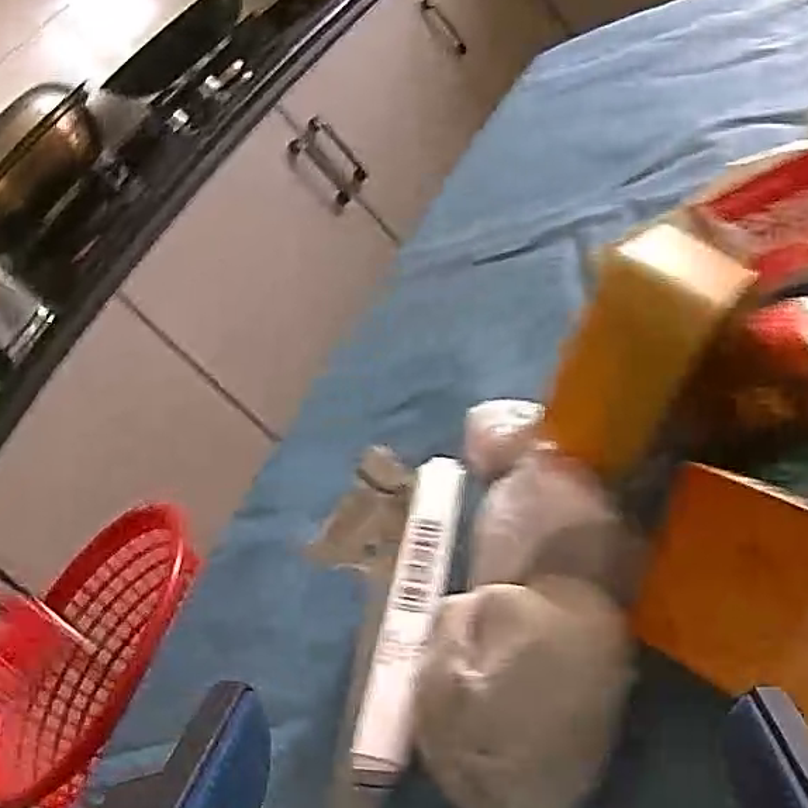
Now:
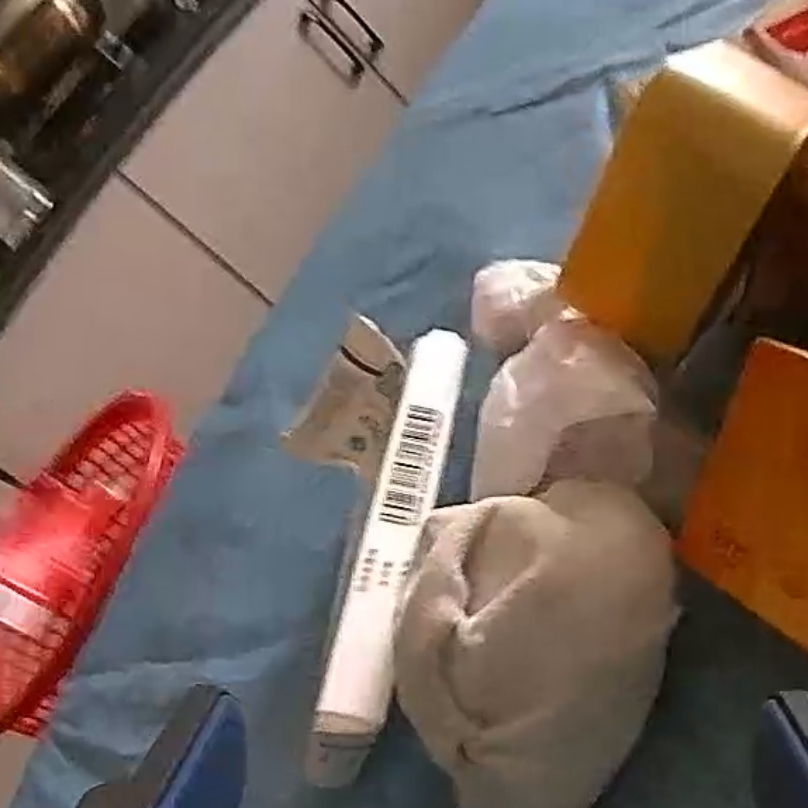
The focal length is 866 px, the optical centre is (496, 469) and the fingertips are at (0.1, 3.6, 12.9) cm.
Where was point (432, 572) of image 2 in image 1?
[444, 642]
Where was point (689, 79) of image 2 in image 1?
[638, 263]
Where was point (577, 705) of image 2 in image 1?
[560, 746]
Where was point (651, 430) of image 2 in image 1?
[610, 534]
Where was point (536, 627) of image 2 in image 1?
[527, 682]
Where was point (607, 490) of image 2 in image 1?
[577, 581]
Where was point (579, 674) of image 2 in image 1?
[560, 721]
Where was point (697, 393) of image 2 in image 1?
[644, 506]
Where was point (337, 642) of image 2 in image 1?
[363, 703]
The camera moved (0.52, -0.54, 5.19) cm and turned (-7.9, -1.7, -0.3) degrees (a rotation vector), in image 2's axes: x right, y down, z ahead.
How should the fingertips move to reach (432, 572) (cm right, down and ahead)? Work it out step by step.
In image 1: (444, 642)
Lens distortion: small
Corrected for the turn = (444, 642) rotated by (7.9, 1.7, 0.3) degrees = (470, 520)
Shift in y = 520 - 572 = -52 px
Pixels from centre = 520 - 469 = 51 px
Depth = (focal length · move down - pixels from centre · move ahead) / shift = (866 · (-0.54) - 51 · 5.19) / (-52) = (-467.64 - 264.69) / (-52) = -732.33 / (-52) = 14.1 cm
Right of the camera = (x - centre x) · depth / focal length = (432 - 496) · 14.1 / 866 = -1.0 cm
Down from the camera = (y - centre y) · depth / focal length = (572 - 469) · 14.1 / 866 = 1.7 cm
From the fingertips = (right, down, depth) - fingertips = (-1.0, 1.7, 14.1) - (0.1, 3.6, 12.9) = (-1.1, -1.9, 1.2) cm
Between the fingers? no
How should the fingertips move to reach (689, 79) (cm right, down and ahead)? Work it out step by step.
In image 1: (638, 263)
Lens distortion: too large to triangulate
Depth ≈ 15.2 cm
Right of the camera ≈ 3.7 cm
Down from the camera ≈ -7.5 cm
From the fingertips = (right, down, depth) - fingertips = (3.7, -7.5, 15.2) - (0.1, 3.6, 12.9) = (3.6, -11.1, 2.3) cm
Between the fingers? no
